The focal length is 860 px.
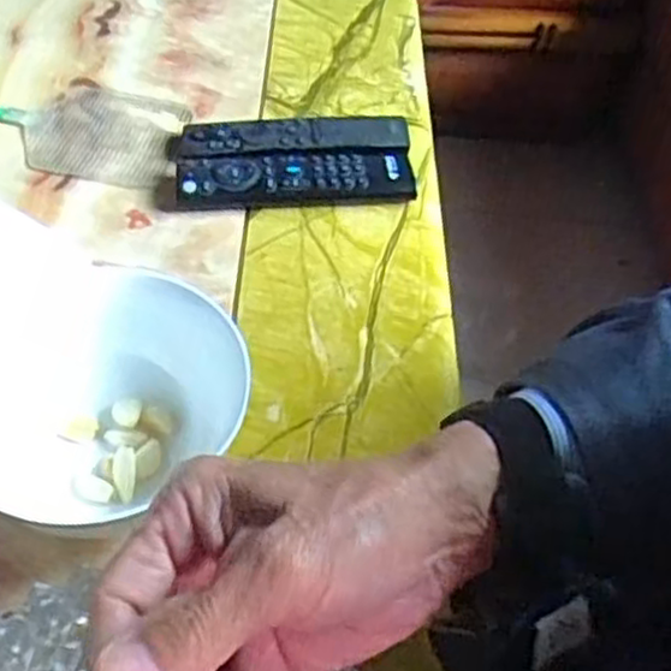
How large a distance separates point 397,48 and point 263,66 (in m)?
0.125

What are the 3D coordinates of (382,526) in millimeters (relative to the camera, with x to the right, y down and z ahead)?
(14, 60, 278)

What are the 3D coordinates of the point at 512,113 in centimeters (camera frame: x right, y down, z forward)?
(28.7, -36.3, 139.0)

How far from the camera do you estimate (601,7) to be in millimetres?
1260

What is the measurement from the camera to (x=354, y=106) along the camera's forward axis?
661 millimetres

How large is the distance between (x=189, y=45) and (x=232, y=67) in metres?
0.051

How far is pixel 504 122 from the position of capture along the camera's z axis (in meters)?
1.404

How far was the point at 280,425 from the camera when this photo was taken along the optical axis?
464 millimetres

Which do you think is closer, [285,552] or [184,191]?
[285,552]

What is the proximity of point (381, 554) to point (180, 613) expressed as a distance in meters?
0.065

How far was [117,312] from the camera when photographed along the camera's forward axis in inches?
17.38

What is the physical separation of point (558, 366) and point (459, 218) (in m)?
1.199

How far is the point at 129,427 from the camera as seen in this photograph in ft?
1.403

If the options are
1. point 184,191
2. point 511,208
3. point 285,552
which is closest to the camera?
point 285,552

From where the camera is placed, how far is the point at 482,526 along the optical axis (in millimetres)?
302

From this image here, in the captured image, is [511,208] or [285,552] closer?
[285,552]

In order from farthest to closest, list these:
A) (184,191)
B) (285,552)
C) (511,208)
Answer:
(511,208)
(184,191)
(285,552)

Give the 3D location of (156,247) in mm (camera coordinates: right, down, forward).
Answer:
(-117, -58, 549)

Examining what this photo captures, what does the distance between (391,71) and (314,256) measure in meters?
0.236

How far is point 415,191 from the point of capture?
584 mm

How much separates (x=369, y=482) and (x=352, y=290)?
264mm

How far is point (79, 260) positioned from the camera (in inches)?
18.12
